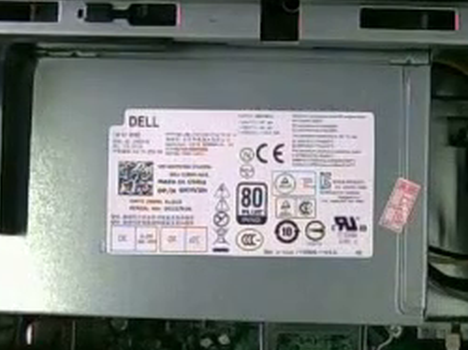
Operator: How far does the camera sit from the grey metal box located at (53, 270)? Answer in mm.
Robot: Estimated at 216 mm.
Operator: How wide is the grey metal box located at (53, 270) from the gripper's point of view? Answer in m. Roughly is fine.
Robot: Something like 0.11 m.
